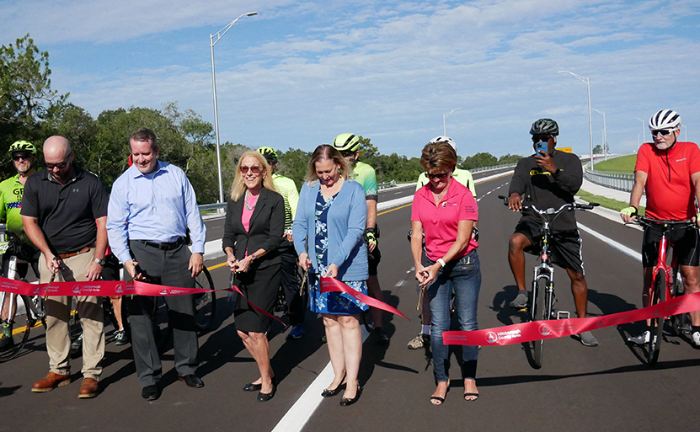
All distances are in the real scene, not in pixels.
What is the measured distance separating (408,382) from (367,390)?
0.39 meters

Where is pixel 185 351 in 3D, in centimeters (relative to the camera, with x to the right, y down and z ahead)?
(-141, 117, 562)

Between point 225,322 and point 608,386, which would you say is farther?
point 225,322

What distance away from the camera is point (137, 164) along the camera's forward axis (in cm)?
524

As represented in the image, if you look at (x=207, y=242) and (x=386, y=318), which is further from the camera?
(x=207, y=242)

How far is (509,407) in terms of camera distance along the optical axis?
474 cm

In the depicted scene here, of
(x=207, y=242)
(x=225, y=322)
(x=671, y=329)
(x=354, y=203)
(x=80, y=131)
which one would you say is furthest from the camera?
(x=80, y=131)

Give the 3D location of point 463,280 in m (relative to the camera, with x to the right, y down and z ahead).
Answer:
(0.84, 0.48, 4.90)

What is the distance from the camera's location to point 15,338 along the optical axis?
280 inches

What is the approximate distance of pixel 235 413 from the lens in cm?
475

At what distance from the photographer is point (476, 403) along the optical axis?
482cm

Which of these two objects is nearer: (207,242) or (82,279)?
(82,279)

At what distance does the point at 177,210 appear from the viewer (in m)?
5.41

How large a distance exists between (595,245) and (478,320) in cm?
850

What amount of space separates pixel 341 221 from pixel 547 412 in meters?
1.97

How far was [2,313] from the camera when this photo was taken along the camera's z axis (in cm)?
628

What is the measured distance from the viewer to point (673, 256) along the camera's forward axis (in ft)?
20.5

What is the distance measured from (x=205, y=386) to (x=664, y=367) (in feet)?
12.6

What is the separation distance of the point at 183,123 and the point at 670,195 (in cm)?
5989

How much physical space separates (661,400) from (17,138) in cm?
4036

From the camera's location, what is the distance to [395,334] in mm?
7089

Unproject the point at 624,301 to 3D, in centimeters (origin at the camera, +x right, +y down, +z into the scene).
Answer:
(347, 108, 847)

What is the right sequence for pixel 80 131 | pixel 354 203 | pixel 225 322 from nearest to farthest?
1. pixel 354 203
2. pixel 225 322
3. pixel 80 131
